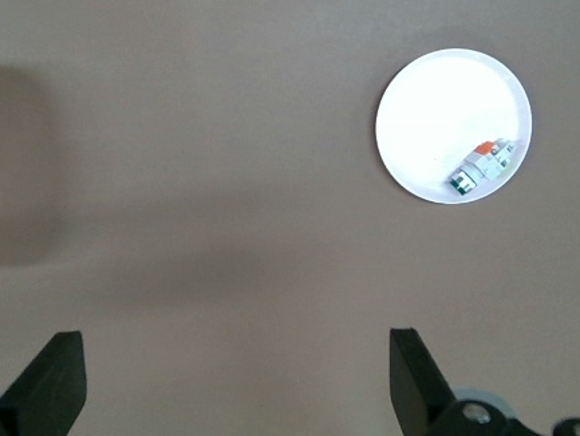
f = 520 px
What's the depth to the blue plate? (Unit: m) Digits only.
Not in this picture.
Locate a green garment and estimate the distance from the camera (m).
No green garment in view.
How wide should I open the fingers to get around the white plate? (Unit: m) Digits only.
0.19
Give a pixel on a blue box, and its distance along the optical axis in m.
Not in the image.
